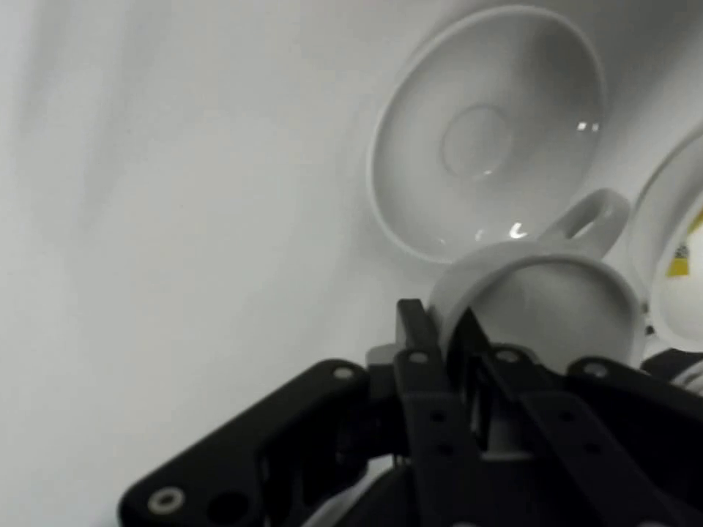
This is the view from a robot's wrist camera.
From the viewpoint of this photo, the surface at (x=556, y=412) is 9.9cm away.
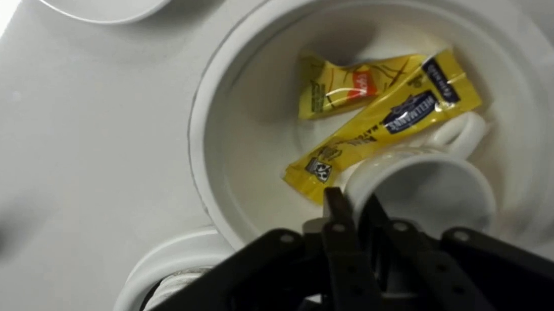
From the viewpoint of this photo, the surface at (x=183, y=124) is 22.5cm away.
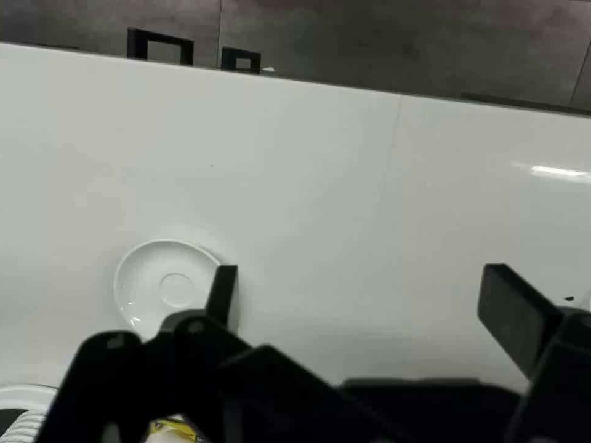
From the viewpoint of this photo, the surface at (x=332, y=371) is 47.5cm away.
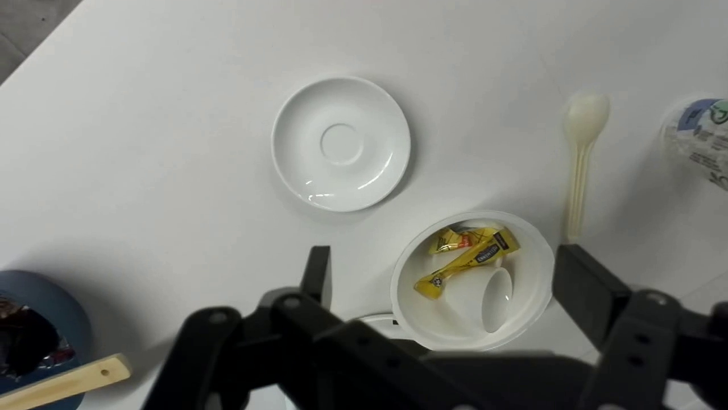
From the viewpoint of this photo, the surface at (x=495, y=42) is 35.0cm away.
